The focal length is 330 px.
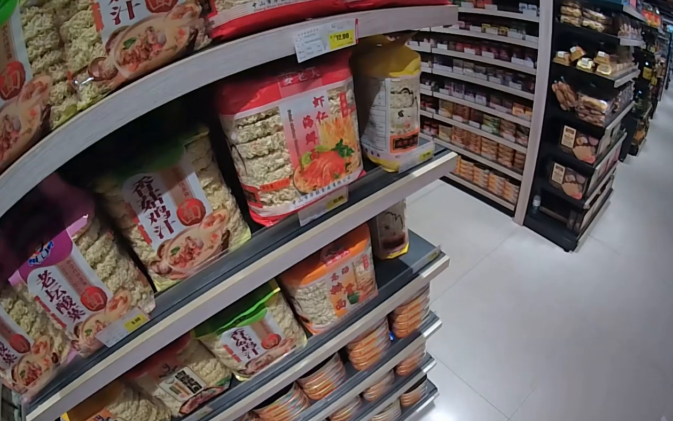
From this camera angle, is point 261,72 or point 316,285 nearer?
point 261,72

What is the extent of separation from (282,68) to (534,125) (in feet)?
6.315

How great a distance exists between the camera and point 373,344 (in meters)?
0.867

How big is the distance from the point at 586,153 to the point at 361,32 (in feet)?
6.021

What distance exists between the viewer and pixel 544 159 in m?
1.863

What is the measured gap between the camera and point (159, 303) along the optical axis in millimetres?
452

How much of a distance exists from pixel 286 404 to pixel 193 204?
605 millimetres

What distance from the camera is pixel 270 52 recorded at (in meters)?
0.352

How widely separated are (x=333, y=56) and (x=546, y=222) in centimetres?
227.8

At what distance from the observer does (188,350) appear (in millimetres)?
532

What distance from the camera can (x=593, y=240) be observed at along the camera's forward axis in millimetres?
1914

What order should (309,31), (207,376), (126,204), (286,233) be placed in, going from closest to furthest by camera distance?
1. (309,31)
2. (126,204)
3. (286,233)
4. (207,376)

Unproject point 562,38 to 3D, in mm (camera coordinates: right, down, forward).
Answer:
(1217, -1021, 1357)

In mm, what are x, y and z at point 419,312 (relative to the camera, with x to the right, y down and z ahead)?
(248, 309, 945)

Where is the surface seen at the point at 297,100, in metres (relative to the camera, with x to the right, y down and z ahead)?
(-0.053, -0.143, 0.415)

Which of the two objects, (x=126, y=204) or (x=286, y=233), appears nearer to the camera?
(x=126, y=204)

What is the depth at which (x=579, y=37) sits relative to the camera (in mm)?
1343

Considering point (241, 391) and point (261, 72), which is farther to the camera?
point (241, 391)

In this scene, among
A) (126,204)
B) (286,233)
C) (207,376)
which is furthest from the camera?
(207,376)

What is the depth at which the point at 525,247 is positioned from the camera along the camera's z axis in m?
2.041

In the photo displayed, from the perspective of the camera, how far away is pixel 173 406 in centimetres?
56.5

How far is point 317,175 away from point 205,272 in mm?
229

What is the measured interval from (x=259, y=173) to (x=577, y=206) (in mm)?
2137
